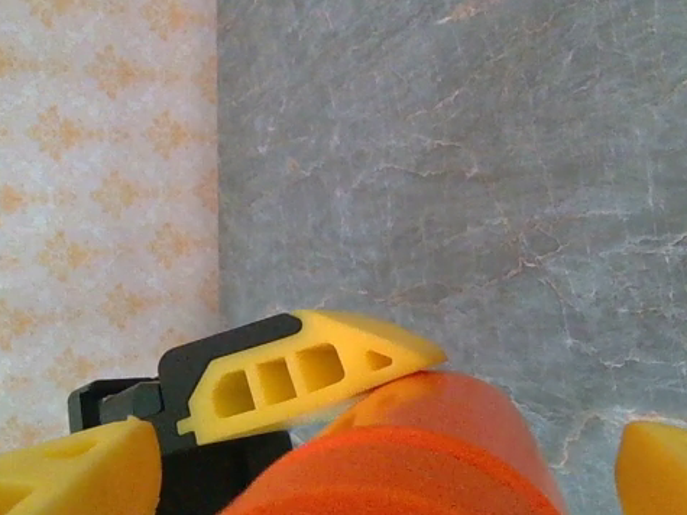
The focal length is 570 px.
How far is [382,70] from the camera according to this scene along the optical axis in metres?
0.42

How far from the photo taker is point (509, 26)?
1.051 feet

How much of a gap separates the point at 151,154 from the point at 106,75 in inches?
4.00

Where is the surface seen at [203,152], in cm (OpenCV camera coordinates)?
(-18.1, -13.7, 74.5)

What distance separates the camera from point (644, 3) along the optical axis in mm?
256

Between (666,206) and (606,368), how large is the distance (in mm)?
93

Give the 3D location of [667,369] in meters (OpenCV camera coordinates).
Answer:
(0.161, 0.056, 0.270)

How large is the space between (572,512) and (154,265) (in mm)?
580

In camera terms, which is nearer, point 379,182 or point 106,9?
point 379,182

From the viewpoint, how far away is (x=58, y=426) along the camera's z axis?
72.3 cm

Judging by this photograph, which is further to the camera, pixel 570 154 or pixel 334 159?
pixel 334 159

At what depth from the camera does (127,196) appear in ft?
2.32

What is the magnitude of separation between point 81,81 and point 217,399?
61.0cm

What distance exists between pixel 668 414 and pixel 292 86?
15.87 inches

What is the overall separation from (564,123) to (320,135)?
9.62 inches

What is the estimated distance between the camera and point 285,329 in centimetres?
14.7

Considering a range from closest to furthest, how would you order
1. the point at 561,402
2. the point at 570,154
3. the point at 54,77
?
1. the point at 570,154
2. the point at 561,402
3. the point at 54,77

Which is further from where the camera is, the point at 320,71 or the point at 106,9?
the point at 106,9

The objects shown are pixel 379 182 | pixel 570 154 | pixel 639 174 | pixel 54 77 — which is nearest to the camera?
pixel 639 174

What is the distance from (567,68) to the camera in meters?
0.29

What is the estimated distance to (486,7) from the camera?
332 millimetres

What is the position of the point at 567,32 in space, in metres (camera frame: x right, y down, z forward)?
(0.121, -0.121, 0.291)

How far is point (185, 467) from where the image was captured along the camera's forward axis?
16.8cm
